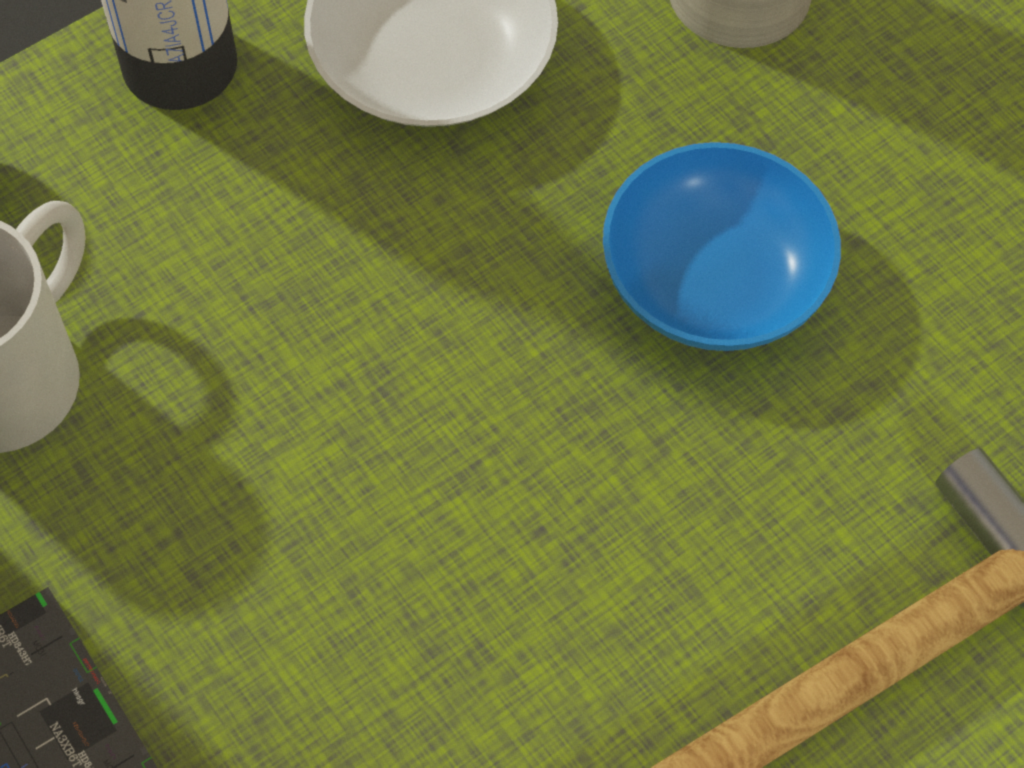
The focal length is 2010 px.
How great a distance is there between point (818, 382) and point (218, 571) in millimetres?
295

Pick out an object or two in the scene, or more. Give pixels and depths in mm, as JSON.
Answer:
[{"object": "mug", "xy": [41, 332], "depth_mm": 886}]

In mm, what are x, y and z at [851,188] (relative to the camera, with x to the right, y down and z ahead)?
(170, -98, 1008)

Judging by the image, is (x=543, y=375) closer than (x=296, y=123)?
Yes

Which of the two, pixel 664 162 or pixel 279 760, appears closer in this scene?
pixel 279 760

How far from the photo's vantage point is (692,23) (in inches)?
41.23

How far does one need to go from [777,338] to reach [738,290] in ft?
0.156

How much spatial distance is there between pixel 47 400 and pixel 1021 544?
0.445 metres

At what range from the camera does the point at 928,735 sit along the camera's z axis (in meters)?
0.876

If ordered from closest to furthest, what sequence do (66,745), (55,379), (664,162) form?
(66,745) < (55,379) < (664,162)

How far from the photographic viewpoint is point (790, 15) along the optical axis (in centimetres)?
103.6

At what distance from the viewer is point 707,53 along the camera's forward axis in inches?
41.18

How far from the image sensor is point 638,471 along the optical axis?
0.934m

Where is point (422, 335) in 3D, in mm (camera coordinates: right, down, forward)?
(-43, -23, 967)

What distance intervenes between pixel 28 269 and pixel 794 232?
365mm

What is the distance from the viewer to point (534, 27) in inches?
40.65

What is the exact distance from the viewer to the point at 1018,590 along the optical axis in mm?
884

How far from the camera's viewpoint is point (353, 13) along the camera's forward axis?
1.044 m
